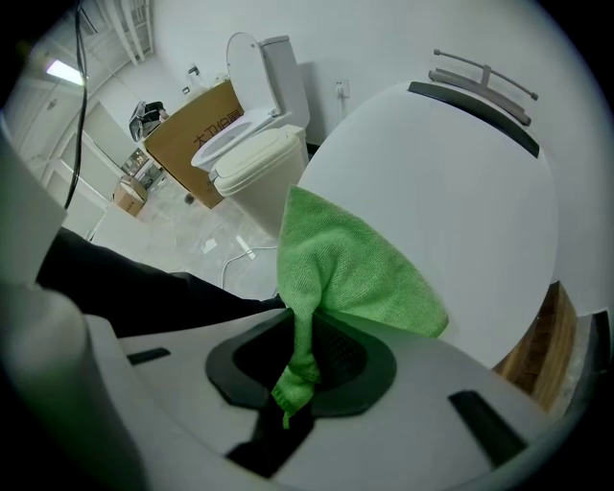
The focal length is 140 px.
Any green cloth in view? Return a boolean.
true
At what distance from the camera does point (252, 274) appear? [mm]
651mm
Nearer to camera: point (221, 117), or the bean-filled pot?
bean-filled pot not visible
